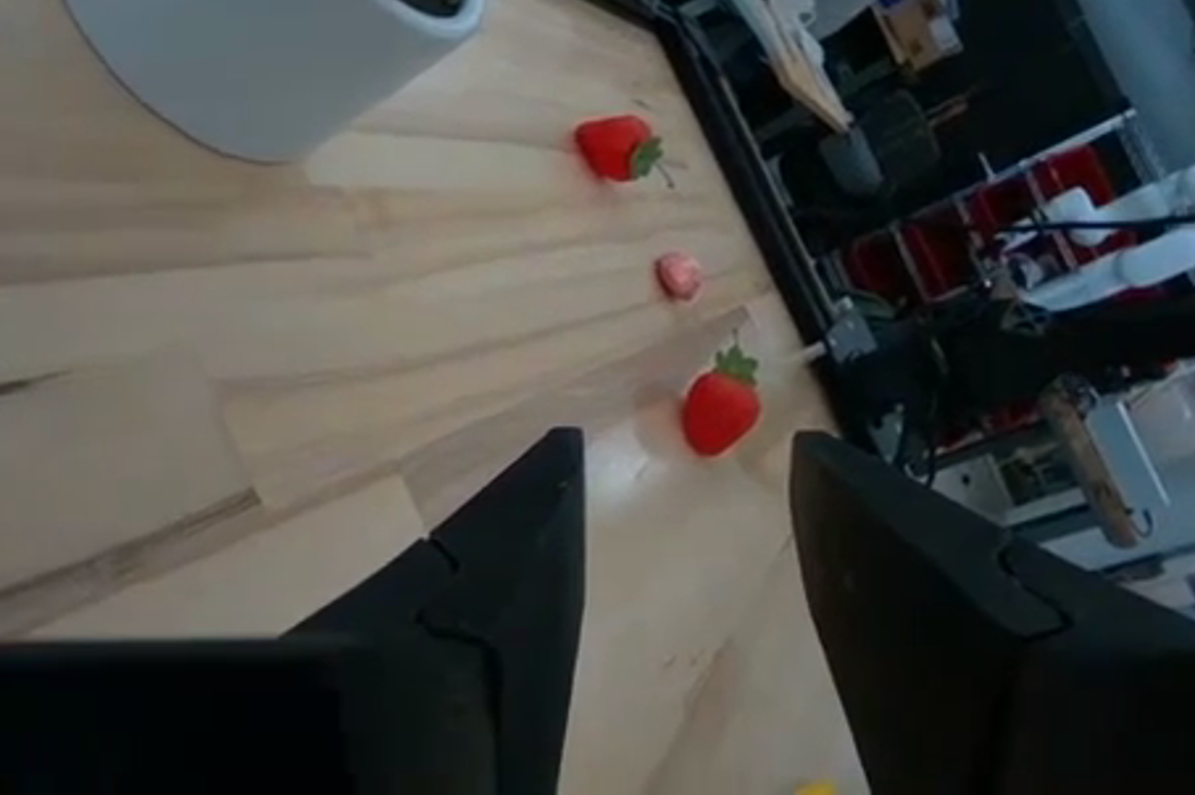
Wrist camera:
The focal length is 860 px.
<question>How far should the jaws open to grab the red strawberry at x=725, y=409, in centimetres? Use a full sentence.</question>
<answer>The physical width of the red strawberry at x=725, y=409 comes out to 3.9 cm.</answer>
